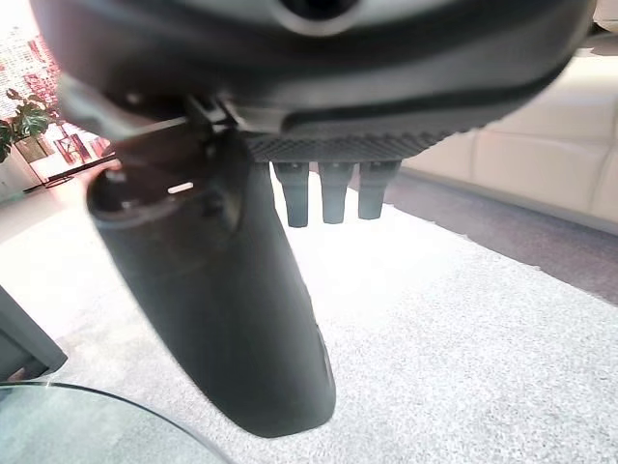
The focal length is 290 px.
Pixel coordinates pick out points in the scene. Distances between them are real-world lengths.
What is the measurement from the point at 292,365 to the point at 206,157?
6.1cm

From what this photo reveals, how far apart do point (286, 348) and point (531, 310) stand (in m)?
0.572

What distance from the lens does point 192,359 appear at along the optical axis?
0.239 feet

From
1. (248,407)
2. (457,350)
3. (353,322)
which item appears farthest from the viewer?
(353,322)

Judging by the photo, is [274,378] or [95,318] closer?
[274,378]

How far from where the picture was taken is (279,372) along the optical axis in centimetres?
8.2

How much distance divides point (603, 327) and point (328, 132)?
59.8 centimetres

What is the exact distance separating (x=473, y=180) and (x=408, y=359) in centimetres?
49.3

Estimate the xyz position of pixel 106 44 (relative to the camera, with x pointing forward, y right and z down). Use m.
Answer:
(0.044, -0.030, -0.029)

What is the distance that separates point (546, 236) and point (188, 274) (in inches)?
30.88

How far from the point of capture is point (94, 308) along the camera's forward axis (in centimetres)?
99.5

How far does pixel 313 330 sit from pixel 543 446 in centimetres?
43.3

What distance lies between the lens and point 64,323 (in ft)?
3.213

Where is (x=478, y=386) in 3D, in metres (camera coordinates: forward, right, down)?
(0.420, 0.247, 0.214)

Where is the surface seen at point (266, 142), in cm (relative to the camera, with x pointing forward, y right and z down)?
(6.4, -0.9, -2.1)

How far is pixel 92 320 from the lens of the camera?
93.7 cm

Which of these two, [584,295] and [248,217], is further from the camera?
[584,295]

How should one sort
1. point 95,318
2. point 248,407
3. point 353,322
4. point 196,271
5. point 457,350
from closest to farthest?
point 196,271
point 248,407
point 457,350
point 353,322
point 95,318

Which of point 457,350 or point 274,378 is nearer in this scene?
point 274,378

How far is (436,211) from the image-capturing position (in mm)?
861

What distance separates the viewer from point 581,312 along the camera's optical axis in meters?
0.462

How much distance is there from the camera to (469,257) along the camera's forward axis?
0.643 metres

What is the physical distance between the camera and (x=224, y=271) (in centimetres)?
6.6
